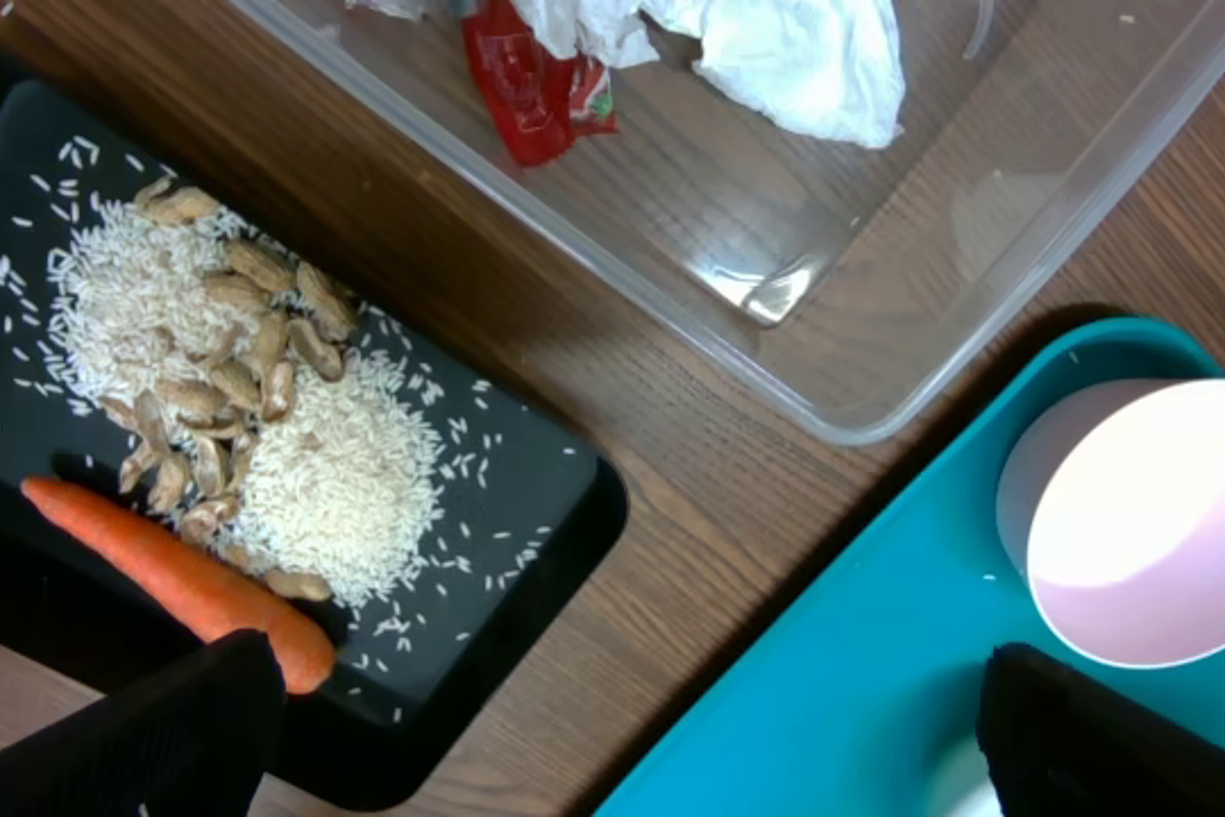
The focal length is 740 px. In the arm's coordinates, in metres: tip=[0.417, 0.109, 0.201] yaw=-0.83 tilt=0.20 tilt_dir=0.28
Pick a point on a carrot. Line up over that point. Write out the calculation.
Carrot: pixel (214, 600)
Going straight down, the gripper lands at: (583, 353)
Offset right in the picture ≈ -0.147 m
Offset up in the picture ≈ -0.094 m
Picture right, in the arm's axes = (cos(yaw), sin(yaw)) = (cos(-0.83), sin(-0.83)) = (0.675, -0.738)
Picture up, in the arm's axes = (-sin(yaw), cos(yaw)) = (0.738, 0.675)
Move = offset right × picture right + offset up × picture up = -0.147 × (0.675, -0.738) + (-0.094) × (0.738, 0.675) = (-0.169, 0.045) m
Goal = tip + move = (0.417, 0.109) + (-0.169, 0.045) = (0.248, 0.154) m
Length of the move = √((-0.169)² + 0.045²) = 0.175 m
Lined up before the move (within 0.02 m)? 0.175 ≥ 0.02, so no
